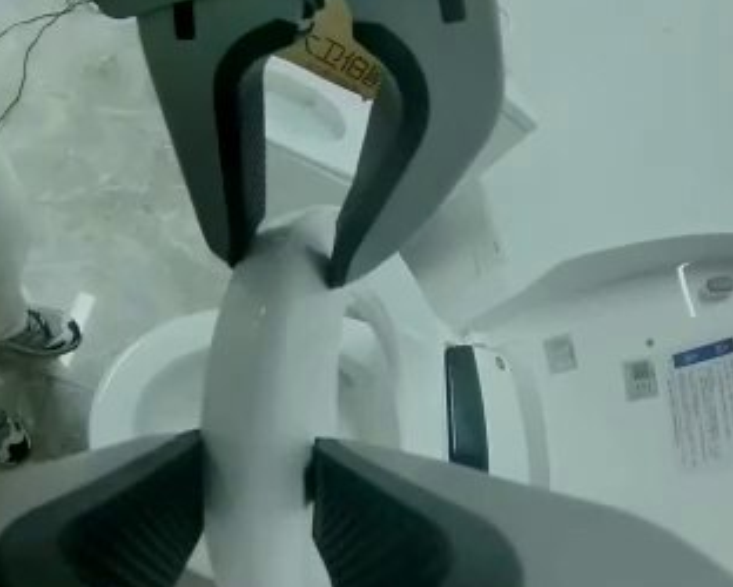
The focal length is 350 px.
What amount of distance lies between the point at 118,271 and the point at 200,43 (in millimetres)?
837

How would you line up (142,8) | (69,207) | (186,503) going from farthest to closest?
(69,207) → (186,503) → (142,8)

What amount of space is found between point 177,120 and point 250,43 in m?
0.03

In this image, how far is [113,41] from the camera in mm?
942

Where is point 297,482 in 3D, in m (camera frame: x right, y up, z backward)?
(-0.020, -0.061, -0.107)

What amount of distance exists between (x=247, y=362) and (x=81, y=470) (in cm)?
5.9

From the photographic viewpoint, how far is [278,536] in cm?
10.2

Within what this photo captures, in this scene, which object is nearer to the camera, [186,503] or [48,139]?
[186,503]

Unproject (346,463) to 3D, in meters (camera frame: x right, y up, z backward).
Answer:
(-0.004, -0.048, -0.097)

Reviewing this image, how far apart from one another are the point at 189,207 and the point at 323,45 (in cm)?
64.2

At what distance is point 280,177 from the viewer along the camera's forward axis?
2.398 ft

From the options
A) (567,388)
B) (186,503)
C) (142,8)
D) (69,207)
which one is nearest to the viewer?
(142,8)

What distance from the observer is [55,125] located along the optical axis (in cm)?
70.8

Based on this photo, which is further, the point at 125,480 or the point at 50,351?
the point at 50,351

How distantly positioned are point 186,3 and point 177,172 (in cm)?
102.0

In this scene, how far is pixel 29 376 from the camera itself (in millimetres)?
511

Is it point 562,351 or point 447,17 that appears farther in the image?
point 562,351

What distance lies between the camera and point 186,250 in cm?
83.7

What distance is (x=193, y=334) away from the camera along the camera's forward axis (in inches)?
16.51

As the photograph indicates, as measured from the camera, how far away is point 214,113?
0.273 ft

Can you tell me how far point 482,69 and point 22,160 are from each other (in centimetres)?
112.4

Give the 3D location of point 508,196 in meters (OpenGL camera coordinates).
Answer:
(0.358, 0.233, -0.875)

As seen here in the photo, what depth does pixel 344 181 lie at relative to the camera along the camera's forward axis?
0.74m
